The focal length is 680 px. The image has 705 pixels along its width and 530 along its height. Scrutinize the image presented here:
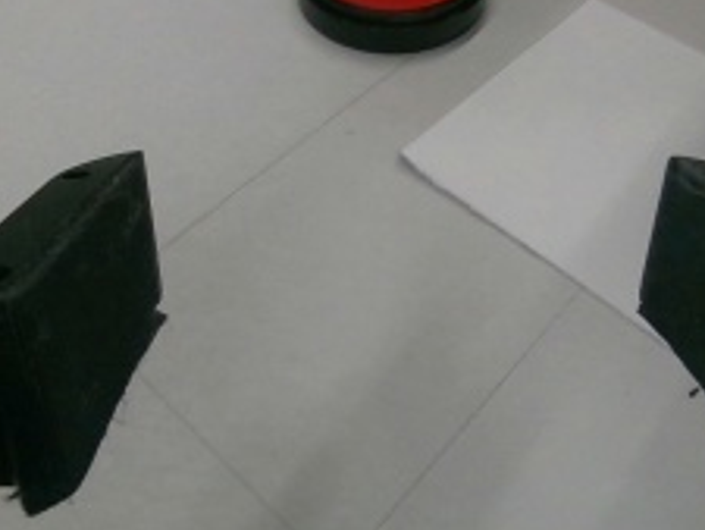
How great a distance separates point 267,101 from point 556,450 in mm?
136

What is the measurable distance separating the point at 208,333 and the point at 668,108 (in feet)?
0.52

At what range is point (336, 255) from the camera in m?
0.19

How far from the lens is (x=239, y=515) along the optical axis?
0.15 m

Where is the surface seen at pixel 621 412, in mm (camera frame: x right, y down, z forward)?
(64, 35, 162)

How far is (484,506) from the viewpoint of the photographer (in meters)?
0.15

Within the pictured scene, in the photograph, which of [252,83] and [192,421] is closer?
[192,421]

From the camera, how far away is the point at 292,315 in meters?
0.18

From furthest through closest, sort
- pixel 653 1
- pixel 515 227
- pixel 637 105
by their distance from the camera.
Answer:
pixel 653 1
pixel 637 105
pixel 515 227

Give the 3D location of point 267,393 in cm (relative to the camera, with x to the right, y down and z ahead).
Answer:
(-2.0, 3.1, 16.5)

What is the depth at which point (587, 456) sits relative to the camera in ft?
0.51

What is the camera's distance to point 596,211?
194 millimetres

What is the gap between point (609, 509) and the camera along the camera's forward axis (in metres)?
0.15

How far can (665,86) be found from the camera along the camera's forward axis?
22.2 centimetres

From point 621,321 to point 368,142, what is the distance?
9.0 centimetres

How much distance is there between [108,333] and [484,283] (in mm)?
115

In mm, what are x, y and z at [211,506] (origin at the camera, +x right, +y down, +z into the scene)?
(-31, 53, 151)

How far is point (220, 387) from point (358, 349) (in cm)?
3.5

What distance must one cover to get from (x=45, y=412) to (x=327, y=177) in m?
0.14

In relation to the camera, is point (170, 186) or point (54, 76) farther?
point (54, 76)

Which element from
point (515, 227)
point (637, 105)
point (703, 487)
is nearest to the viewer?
point (703, 487)

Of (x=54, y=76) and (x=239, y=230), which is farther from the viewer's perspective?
(x=54, y=76)

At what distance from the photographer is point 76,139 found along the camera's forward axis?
21.1cm
